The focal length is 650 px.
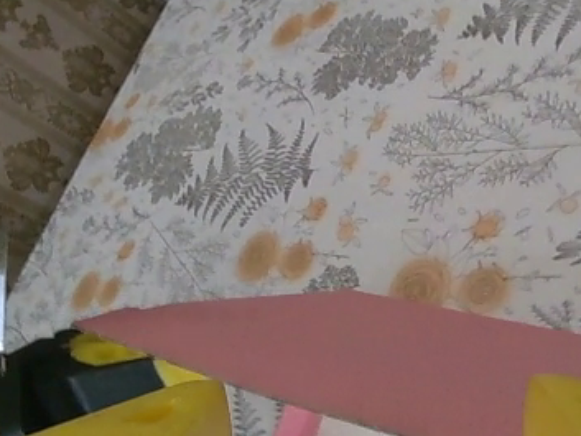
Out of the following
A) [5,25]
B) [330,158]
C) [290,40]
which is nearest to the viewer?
[330,158]

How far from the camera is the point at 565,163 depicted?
34.5cm

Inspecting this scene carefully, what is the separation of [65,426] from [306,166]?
418 millimetres

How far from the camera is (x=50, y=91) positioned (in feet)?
2.68

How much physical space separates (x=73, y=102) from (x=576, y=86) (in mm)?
654

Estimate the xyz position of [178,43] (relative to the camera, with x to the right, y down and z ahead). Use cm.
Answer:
(-12.9, -20.3, 75.1)

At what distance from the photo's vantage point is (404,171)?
16.70 inches

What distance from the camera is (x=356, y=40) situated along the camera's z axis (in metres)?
0.53

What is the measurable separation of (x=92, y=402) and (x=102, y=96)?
0.65 meters

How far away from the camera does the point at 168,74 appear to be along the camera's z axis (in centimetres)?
72.8

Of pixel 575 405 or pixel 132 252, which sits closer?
pixel 575 405

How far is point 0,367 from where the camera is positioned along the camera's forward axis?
0.29 metres

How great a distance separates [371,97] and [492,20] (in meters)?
0.11

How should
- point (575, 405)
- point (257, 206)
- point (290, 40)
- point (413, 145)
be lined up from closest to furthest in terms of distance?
1. point (575, 405)
2. point (413, 145)
3. point (257, 206)
4. point (290, 40)

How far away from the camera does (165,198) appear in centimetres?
60.6

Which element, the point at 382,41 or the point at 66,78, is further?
the point at 66,78

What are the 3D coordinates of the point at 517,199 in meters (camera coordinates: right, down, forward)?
(0.130, -0.010, 0.355)

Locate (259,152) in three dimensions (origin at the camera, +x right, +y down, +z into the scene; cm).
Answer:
(-2.5, -5.5, 54.3)

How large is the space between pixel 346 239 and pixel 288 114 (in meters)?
0.15

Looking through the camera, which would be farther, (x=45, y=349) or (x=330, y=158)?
(x=330, y=158)

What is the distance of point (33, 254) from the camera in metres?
0.73

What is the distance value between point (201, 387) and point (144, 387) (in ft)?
0.70

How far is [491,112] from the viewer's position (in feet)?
1.30
